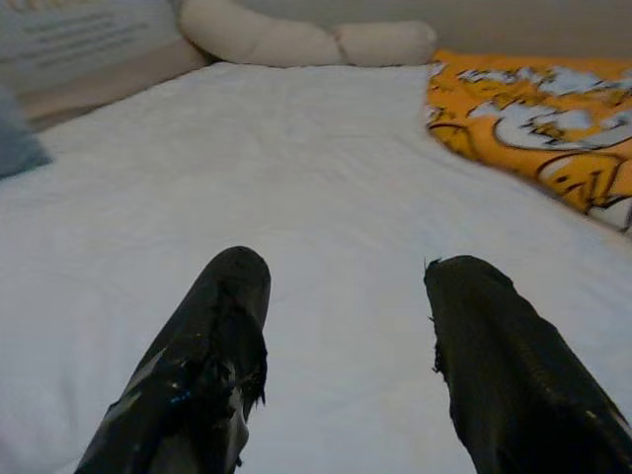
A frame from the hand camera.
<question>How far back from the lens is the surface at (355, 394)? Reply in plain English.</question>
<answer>I'd say 29.4 cm.</answer>
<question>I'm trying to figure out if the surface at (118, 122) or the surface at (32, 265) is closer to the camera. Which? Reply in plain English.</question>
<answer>It looks like the surface at (32, 265) is nearer.</answer>
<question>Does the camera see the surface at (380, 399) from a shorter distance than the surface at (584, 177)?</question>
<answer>yes</answer>
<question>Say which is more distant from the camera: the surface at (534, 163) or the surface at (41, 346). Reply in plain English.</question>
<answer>I'd go with the surface at (534, 163).</answer>
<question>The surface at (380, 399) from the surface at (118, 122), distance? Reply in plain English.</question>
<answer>About 78.5 cm, straight-line.</answer>
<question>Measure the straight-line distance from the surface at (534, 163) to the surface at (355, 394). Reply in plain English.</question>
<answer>38.6 cm or so.</answer>
